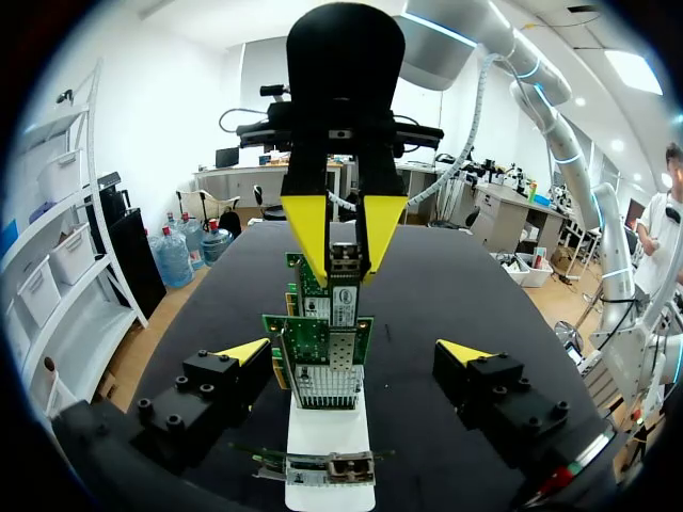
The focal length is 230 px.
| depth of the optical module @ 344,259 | 103 millimeters |
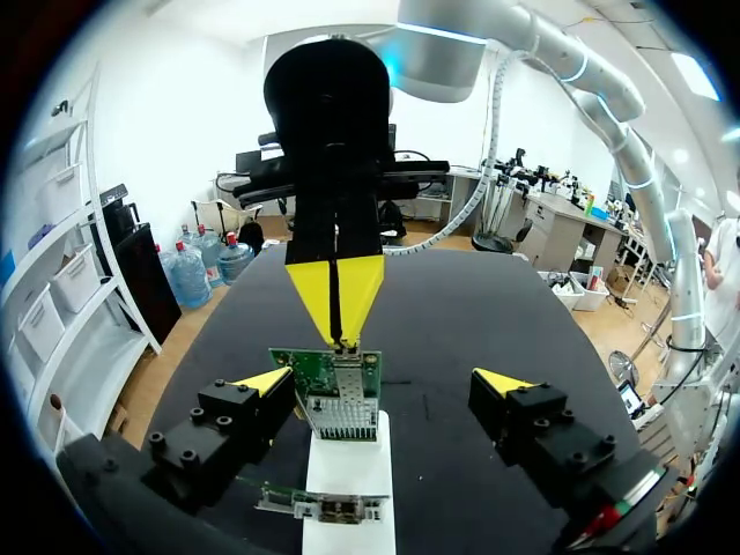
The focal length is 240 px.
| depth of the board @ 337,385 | 140 millimeters |
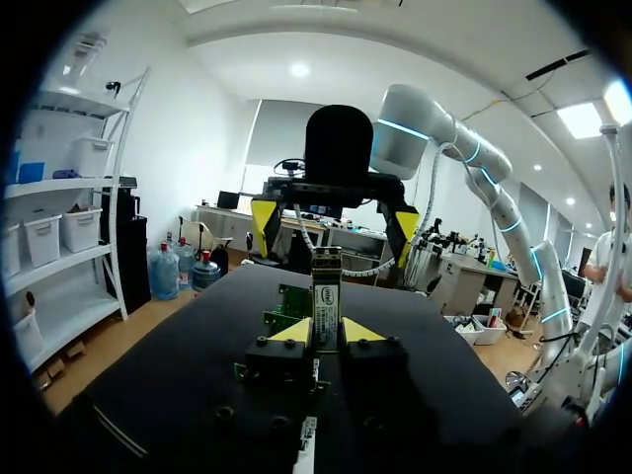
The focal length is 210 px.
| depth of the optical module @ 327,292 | 107 millimeters |
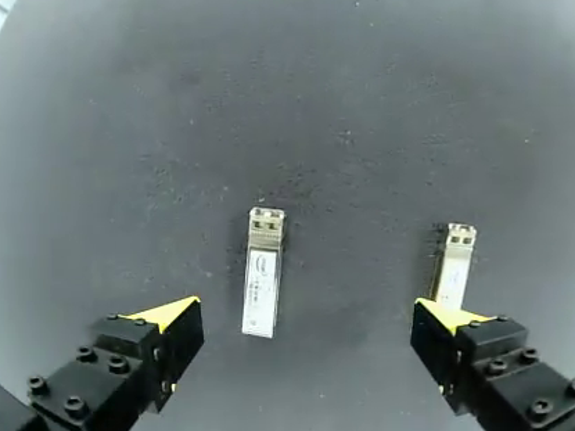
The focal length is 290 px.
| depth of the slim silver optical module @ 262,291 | 117 millimeters |
